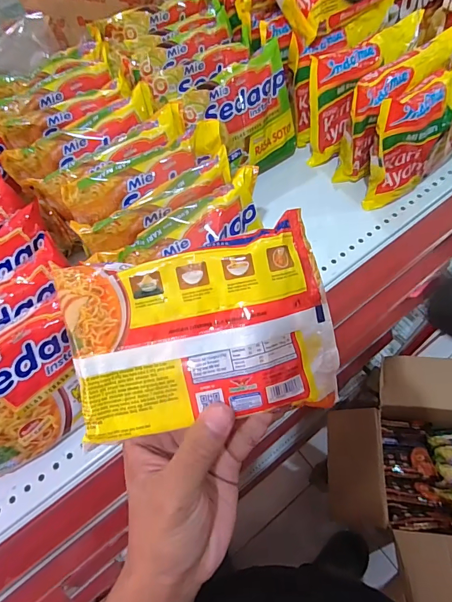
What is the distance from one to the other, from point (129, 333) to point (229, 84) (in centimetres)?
28.6

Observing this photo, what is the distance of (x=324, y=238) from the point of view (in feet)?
1.269

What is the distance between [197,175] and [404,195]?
0.234 metres

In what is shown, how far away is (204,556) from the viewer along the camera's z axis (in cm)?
22.4

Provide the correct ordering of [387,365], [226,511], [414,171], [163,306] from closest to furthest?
[163,306]
[226,511]
[414,171]
[387,365]

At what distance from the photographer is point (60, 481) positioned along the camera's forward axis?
0.295 meters

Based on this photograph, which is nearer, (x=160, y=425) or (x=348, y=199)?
(x=160, y=425)

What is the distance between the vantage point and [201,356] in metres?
0.208

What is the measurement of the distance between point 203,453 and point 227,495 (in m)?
0.064

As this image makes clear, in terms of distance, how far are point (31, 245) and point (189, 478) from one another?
8.55 inches

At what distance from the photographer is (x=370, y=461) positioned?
79.1cm

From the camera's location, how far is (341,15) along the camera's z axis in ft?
1.255

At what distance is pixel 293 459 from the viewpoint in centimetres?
133.2

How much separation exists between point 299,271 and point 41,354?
18.0cm

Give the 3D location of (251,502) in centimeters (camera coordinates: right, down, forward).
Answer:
(8.4, 67.9, 127.8)

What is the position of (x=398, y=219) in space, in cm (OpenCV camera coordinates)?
(17.3, -8.2, 38.7)

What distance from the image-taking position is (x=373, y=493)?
29.99 inches

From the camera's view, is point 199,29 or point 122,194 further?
point 199,29

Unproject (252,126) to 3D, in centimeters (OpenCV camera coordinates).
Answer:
(2.6, -17.8, 38.9)

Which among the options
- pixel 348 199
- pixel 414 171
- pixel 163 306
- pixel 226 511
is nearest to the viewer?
pixel 163 306

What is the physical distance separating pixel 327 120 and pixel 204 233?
0.691 feet

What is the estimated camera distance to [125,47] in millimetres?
407

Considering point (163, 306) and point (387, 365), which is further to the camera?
point (387, 365)
